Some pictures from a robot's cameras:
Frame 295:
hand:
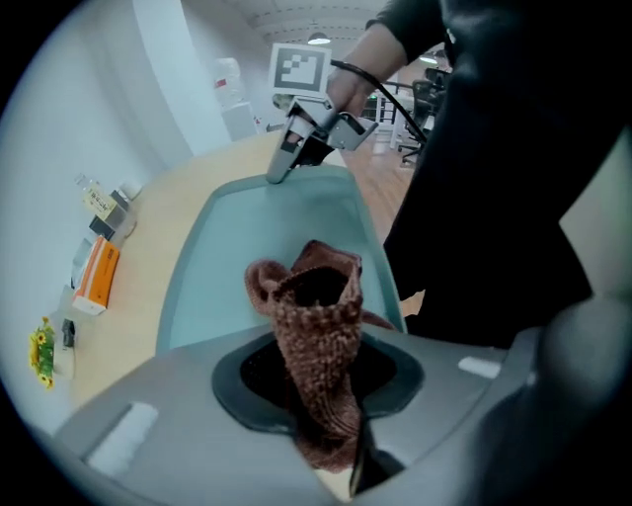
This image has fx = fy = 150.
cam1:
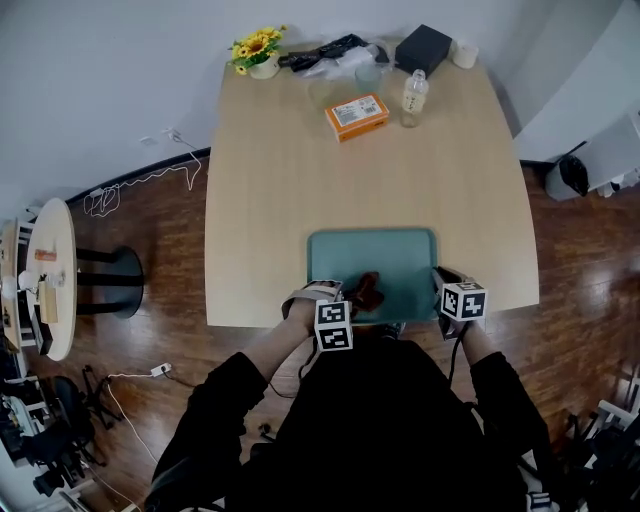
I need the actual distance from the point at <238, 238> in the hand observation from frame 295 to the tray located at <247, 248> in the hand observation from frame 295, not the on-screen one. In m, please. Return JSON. {"answer_m": 0.024}
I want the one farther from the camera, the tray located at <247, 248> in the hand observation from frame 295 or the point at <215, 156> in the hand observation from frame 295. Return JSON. {"answer": "point at <215, 156> in the hand observation from frame 295"}
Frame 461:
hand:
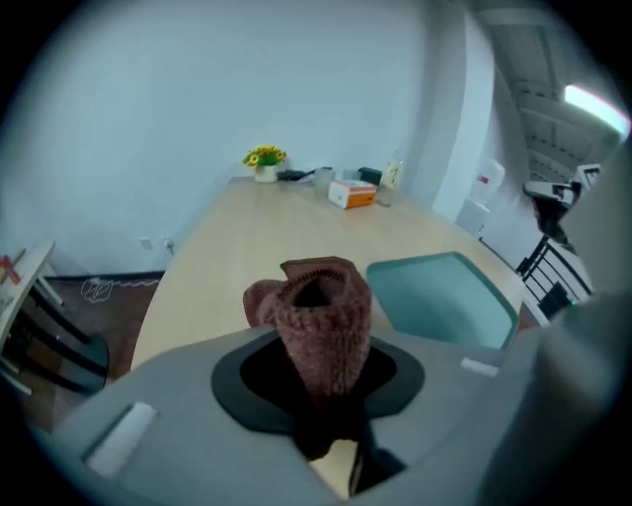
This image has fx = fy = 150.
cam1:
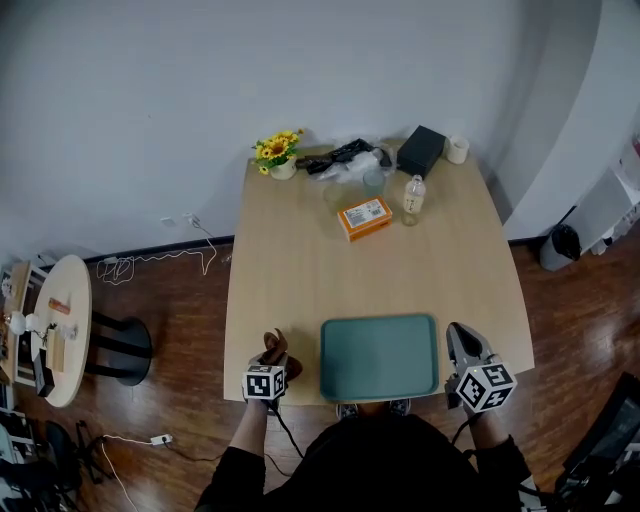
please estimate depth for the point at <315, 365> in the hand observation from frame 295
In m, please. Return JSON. {"answer_m": 0.063}
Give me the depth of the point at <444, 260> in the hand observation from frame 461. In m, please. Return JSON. {"answer_m": 0.306}
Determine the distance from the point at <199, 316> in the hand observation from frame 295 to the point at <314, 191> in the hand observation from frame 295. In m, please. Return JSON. {"answer_m": 0.219}
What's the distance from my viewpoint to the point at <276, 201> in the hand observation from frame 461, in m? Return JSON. {"answer_m": 0.464}
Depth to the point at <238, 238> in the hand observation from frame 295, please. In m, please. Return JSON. {"answer_m": 0.179}
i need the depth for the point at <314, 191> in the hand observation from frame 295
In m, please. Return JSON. {"answer_m": 0.213}
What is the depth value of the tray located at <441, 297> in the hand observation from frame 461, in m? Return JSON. {"answer_m": 0.213}
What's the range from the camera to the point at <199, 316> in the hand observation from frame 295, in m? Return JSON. {"answer_m": 0.129}
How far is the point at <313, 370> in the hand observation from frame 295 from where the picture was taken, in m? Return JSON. {"answer_m": 0.063}
